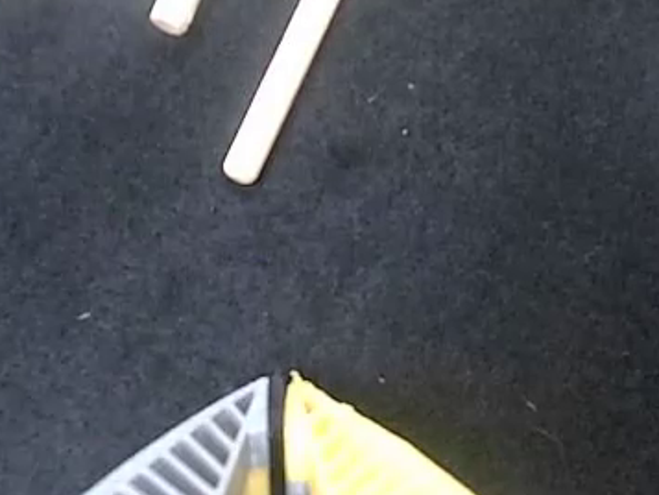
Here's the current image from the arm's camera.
depth from camera for the point at 209,410 -> 12.6 cm
For my depth test, please say which of the point at 366,458 and the point at 303,272 is the farther object. -> the point at 303,272
How far does the camera sit from the point at 30,91? -> 15.1 cm
Calculate the distance from the point at 30,91 to the point at 98,265. -> 3.4 cm
Tell me if the point at 634,331 is nearer to the camera than 21 cm. Yes or no? -> yes
what depth is the point at 98,265 at -> 15.0 cm
